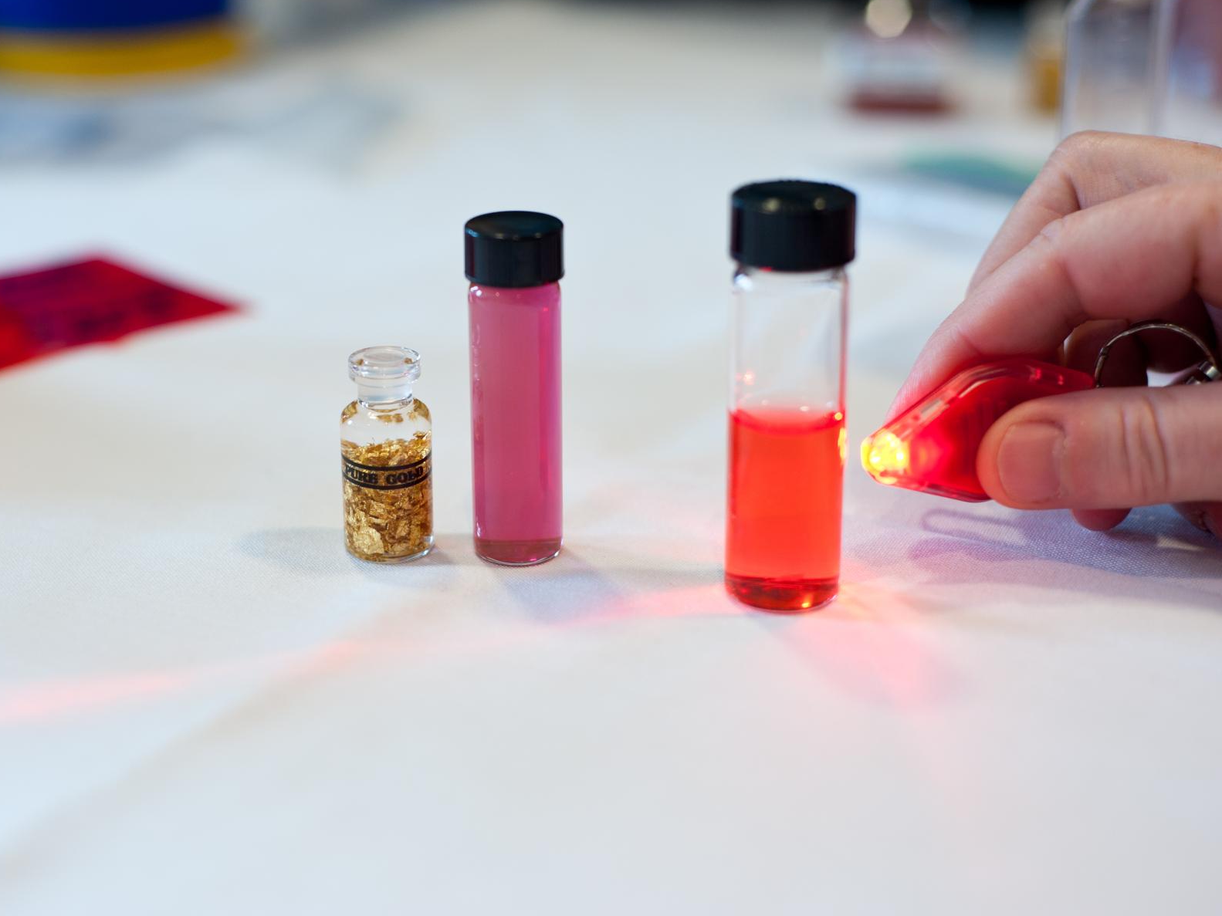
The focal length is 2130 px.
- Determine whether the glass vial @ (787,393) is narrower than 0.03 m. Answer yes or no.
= Yes.
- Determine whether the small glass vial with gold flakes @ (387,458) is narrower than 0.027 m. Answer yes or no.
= Yes.
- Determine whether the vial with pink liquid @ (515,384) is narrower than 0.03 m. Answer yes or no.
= Yes.
